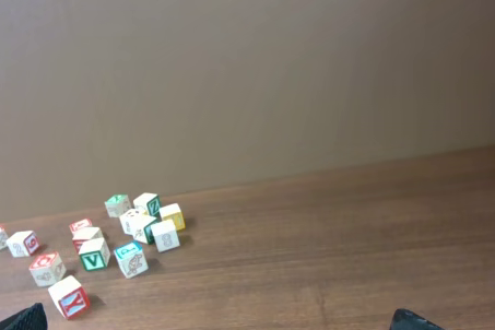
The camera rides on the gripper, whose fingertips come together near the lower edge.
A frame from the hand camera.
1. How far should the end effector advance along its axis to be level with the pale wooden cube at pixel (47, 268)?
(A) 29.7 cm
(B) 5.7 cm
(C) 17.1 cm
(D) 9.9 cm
(A) 29.7 cm
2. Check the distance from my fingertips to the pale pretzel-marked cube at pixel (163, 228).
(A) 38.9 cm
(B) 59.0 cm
(A) 38.9 cm
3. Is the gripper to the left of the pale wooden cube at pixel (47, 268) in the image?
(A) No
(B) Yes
(A) No
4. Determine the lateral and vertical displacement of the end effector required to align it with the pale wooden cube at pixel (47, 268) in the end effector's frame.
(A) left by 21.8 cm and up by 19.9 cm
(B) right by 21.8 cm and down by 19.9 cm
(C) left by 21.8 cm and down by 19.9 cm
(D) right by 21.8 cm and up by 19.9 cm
(C) left by 21.8 cm and down by 19.9 cm
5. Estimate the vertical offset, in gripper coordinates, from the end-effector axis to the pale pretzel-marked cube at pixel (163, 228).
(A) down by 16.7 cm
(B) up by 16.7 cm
(A) down by 16.7 cm
